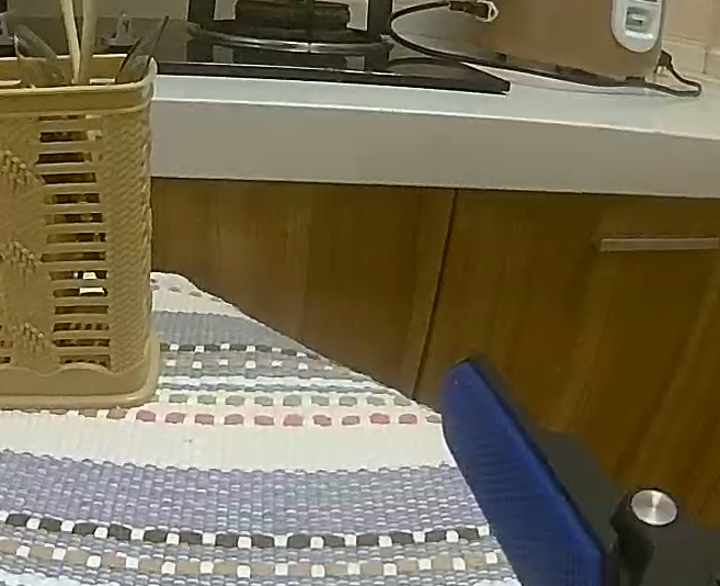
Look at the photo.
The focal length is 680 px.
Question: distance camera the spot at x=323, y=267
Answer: 481 millimetres

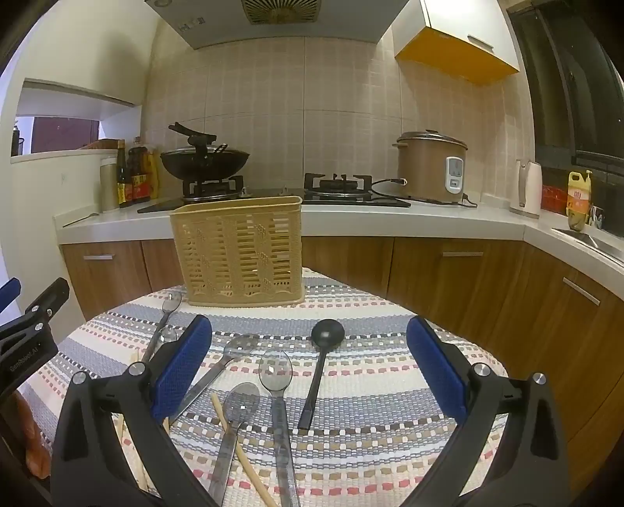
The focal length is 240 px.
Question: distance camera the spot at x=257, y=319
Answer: 312 millimetres

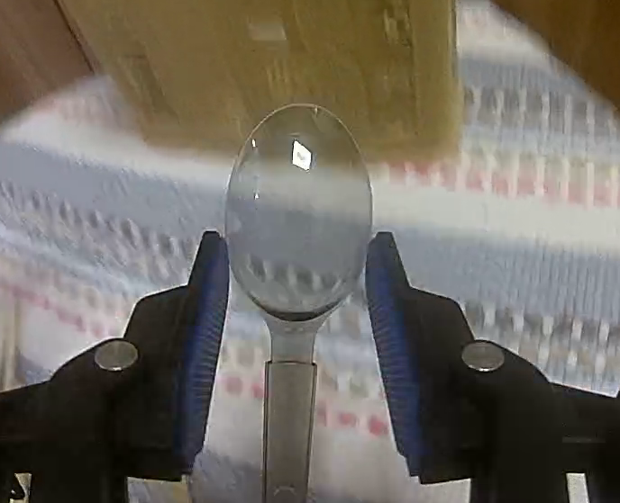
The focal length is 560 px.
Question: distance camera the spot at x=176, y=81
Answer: 261 millimetres

